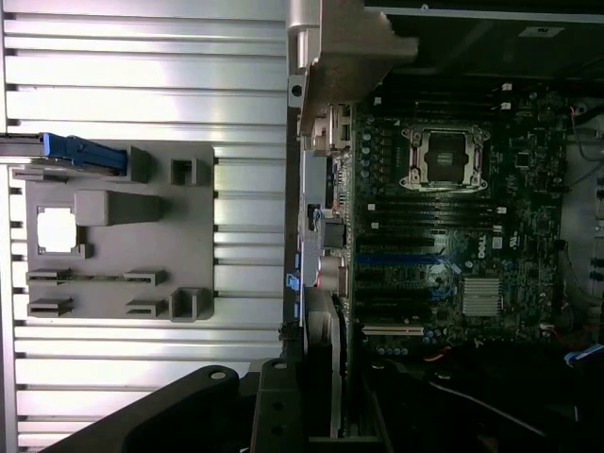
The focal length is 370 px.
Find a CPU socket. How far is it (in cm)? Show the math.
Position in the image: (445, 155)
Opposite edges: (409, 157), (482, 160)
Span in the image = sqrt((482 - 409)**2 + (160 - 157)**2) = 73 px
Physical span ~ 8.4 cm
Depth = focal length * physical span / span in the image = 370 * 8.4 / 73 = 42.6 cm
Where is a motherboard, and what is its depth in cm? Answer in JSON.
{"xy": [449, 188], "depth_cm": 42.4}
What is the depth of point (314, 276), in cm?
27.9
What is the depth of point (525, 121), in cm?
42.3
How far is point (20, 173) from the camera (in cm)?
39.4
